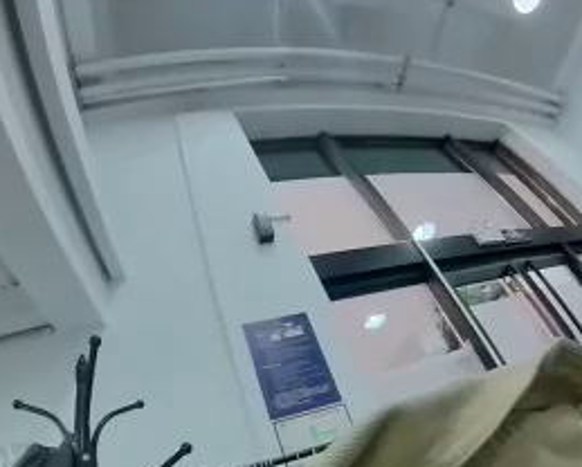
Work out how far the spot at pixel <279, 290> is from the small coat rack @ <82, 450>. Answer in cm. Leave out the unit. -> 119.0
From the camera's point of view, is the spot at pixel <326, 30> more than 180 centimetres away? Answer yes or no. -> Yes.
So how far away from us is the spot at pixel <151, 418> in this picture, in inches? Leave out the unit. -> 42.6
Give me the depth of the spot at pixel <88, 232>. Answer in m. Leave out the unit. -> 1.403
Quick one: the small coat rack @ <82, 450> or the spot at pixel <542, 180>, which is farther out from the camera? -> spot at pixel <542, 180>
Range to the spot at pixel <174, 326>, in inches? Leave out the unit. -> 55.4
